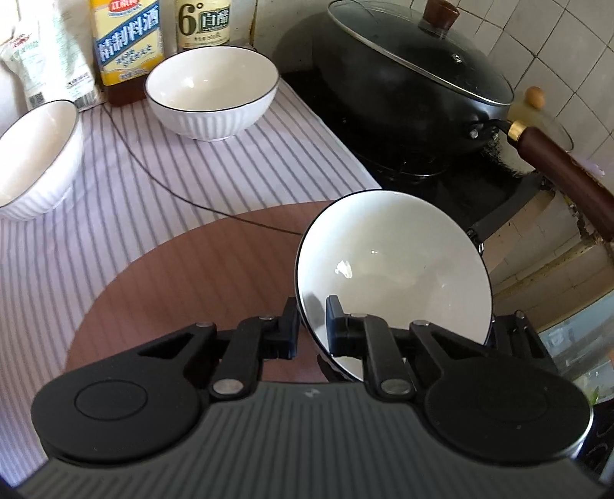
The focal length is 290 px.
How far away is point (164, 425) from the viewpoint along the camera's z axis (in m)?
0.04

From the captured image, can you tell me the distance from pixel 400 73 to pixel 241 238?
197 millimetres

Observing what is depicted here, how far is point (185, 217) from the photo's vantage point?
0.21 metres

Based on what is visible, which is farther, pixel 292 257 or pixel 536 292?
pixel 536 292

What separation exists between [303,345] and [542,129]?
48.1 centimetres

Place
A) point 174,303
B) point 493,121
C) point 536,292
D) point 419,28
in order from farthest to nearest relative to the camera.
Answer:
point 536,292
point 419,28
point 493,121
point 174,303

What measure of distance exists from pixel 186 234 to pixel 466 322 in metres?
0.20

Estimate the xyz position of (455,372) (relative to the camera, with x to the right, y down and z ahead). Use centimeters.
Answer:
(3.8, 3.5, 6.2)

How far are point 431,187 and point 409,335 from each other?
30.3 cm

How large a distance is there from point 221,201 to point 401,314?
0.16 metres

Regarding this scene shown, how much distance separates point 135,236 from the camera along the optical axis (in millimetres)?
191

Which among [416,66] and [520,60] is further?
[520,60]

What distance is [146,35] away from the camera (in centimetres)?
19.8

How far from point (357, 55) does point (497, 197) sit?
318mm

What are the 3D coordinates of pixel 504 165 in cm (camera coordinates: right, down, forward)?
(32.9, -12.3, 39.0)

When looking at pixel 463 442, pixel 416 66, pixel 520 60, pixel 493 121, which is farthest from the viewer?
pixel 520 60

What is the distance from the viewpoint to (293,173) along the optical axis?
250 mm

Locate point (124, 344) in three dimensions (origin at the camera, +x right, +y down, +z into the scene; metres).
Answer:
(-0.125, 0.072, 0.154)

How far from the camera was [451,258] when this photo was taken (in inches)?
6.66

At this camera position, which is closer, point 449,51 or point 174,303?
point 174,303

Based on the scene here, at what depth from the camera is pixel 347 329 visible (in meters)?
0.10

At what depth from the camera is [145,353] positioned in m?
0.07

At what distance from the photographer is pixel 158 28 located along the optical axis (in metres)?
0.20
